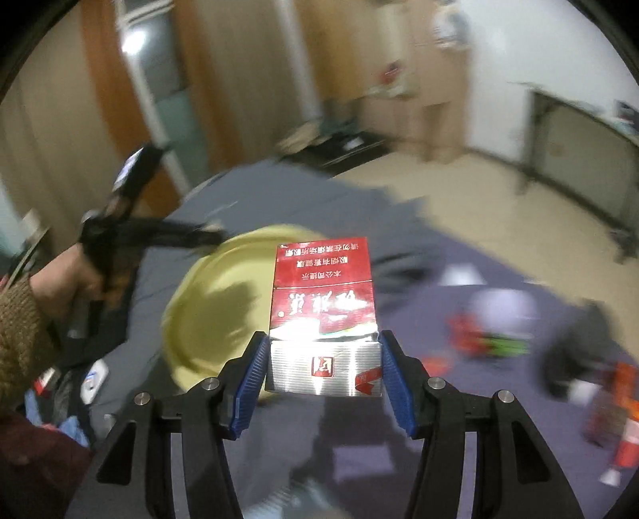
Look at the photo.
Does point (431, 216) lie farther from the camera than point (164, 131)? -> No
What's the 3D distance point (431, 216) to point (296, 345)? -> About 120.0 cm
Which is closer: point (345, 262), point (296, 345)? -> Point (296, 345)
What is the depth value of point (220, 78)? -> About 121.1 cm
